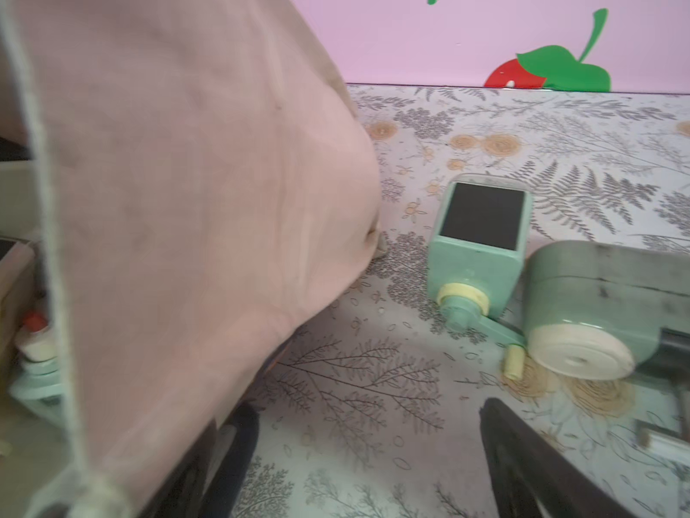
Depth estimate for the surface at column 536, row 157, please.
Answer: 12.3 in.
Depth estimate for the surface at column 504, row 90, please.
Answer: 15.4 in.
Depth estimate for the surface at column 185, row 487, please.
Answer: 3.2 in.
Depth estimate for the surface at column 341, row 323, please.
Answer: 9.7 in.
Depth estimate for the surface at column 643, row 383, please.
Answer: 7.1 in.
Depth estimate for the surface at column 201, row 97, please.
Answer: 3.1 in.
